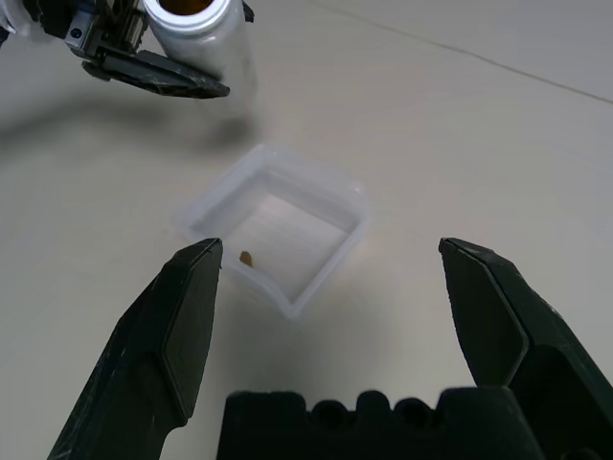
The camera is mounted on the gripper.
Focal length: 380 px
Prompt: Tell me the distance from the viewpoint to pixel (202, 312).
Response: ~4.0 in

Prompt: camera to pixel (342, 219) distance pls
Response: ~11.5 in

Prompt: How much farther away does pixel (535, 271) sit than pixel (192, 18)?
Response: ~1.8 in

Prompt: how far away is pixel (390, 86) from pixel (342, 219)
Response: ~8.0 in

